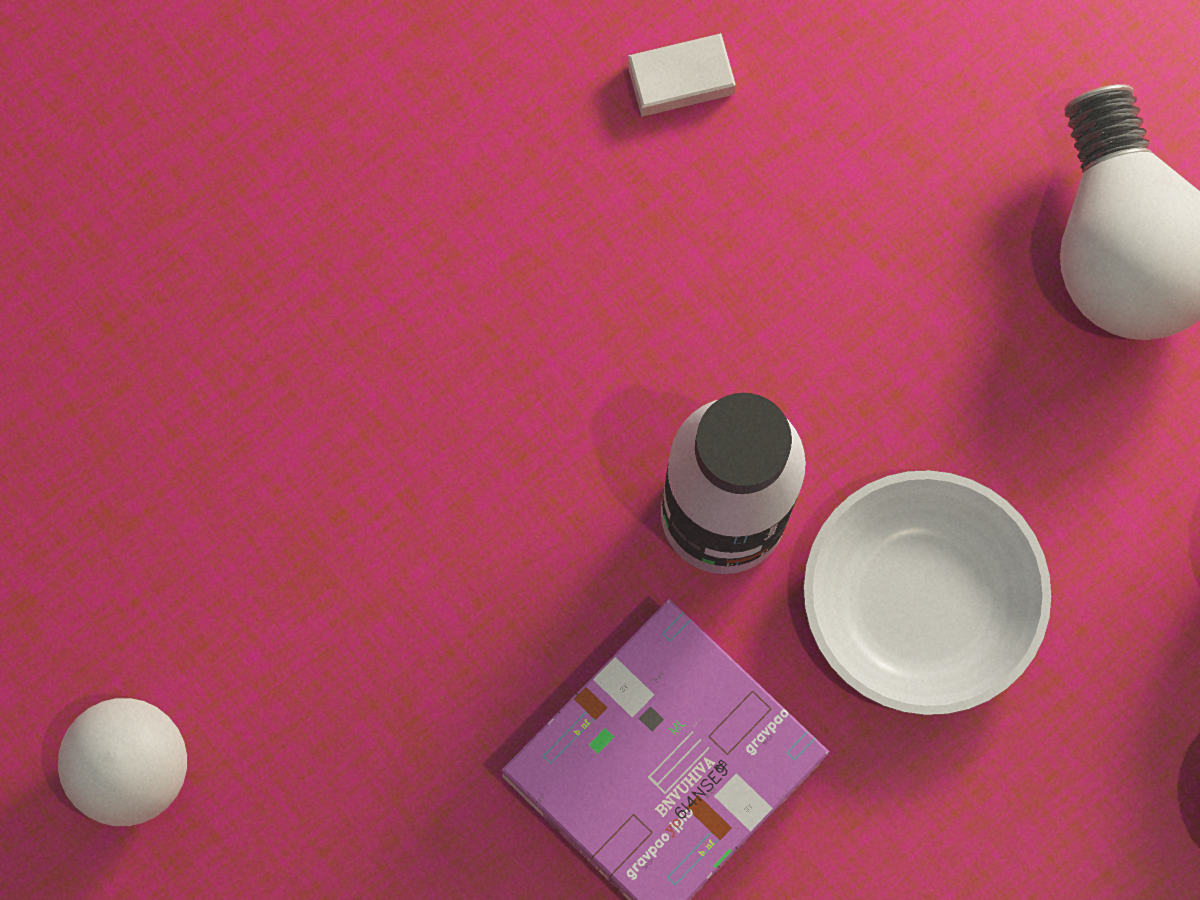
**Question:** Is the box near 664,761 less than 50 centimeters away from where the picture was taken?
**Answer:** no

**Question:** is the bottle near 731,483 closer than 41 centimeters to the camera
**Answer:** no

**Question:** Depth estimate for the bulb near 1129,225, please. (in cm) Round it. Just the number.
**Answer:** 101

